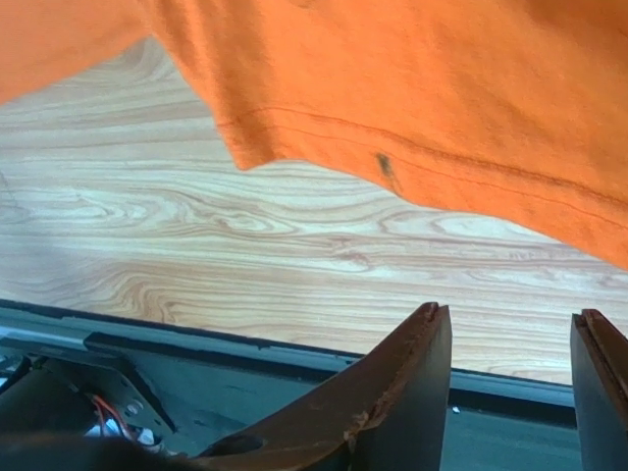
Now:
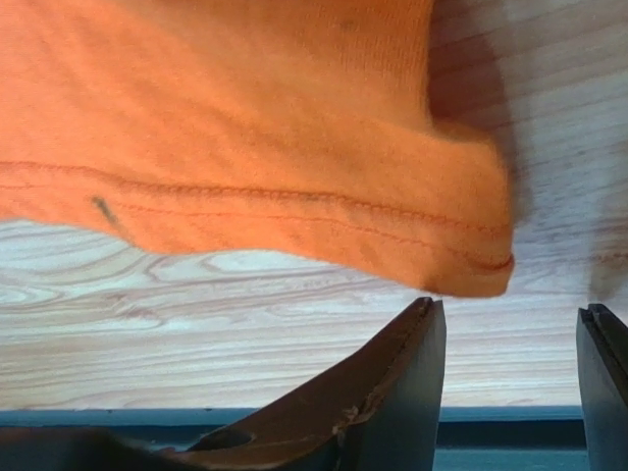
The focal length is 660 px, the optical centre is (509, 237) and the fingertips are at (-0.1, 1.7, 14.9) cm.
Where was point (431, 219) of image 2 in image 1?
out of view
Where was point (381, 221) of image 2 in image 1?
[607, 210]
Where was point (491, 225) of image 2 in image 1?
out of view
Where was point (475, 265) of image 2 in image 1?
out of view
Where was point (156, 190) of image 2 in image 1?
[439, 155]
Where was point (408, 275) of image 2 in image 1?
[616, 257]
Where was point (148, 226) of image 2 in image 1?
[419, 182]
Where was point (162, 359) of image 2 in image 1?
[350, 301]
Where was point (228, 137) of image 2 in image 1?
[511, 125]
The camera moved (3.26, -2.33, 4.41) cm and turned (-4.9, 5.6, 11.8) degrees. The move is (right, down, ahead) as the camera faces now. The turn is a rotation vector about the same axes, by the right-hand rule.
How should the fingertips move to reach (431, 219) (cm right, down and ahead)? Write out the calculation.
Same point in image 1: out of view, so can't triangulate
Estimated depth: about 13.8 cm
Right of the camera = (x - centre x) * depth / focal length = (431 - 509) * 13.8 / 660 = -1.6 cm
Down from the camera = (y - centre y) * depth / focal length = (219 - 237) * 13.8 / 660 = -0.4 cm
Offset = (right, down, depth) - fingertips = (-1.6, -0.4, 13.8) - (-0.1, 1.7, 14.9) = (-1.5, -2.1, -1.1) cm
Between the fingers? no
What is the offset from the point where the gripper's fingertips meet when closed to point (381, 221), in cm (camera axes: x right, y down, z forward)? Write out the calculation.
Same point in image 1: (607, 210)
Lens distortion: small
Without the rotation = (607, 210) rotated by (4.9, -5.6, -11.8) degrees = (529, 141)
Parallax in x = 529 - 381 = 148 px
Pixels from centre = 529 - 509 = 20 px
Depth = (focal length * move right - pixels from centre * move ahead) / parallax = (660 * 3.26 - 20 * 4.41) / 148 = (2151.6 - 88.2) / 148 = 2063.4 / 148 = 13.9 cm
Right of the camera = (x - centre x) * depth / focal length = (381 - 509) * 13.9 / 660 = -2.7 cm
Down from the camera = (y - centre y) * depth / focal length = (221 - 237) * 13.9 / 660 = -0.3 cm
Offset = (right, down, depth) - fingertips = (-2.7, -0.3, 13.9) - (-0.1, 1.7, 14.9) = (-2.6, -2.0, -1.0) cm
Between the fingers? no
